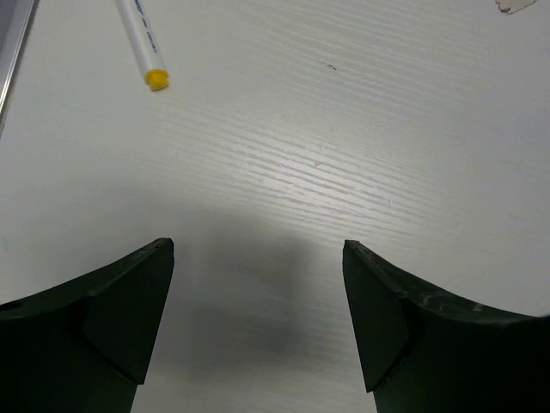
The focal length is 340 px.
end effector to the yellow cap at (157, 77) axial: 91 mm
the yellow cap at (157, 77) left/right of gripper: left
